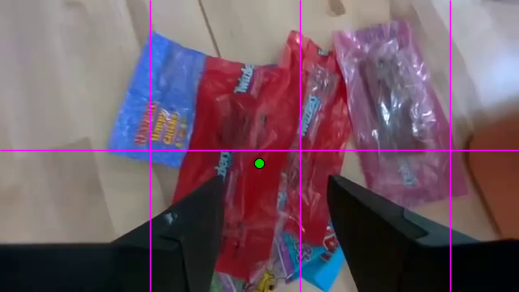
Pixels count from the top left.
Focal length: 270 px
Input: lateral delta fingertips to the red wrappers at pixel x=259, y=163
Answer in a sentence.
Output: Laterally, the red wrappers at pixel x=259, y=163 lies away from the gripper tips by 1.0 cm to the left.
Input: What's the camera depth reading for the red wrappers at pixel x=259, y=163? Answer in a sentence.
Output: The red wrappers at pixel x=259, y=163 has a depth from the camera of 13.3 cm.
